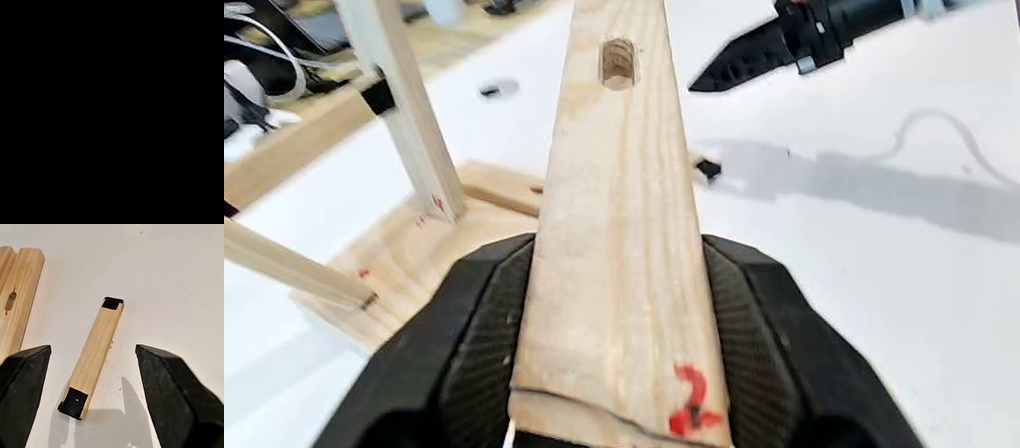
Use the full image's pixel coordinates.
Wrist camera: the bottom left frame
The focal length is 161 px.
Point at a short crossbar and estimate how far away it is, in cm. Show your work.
Position in the image: (93, 353)
Endpoints: (69, 416), (118, 298)
Span in the image = sqrt((118 - 69)**2 + (416 - 298)**2) = 128 px
Physical span ~ 13.3 cm
Depth = focal length * physical span / span in the image = 161 * 13.3 / 128 = 16.7 cm
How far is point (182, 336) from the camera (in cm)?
16.5
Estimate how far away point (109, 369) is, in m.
0.162
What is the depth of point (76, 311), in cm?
20.5
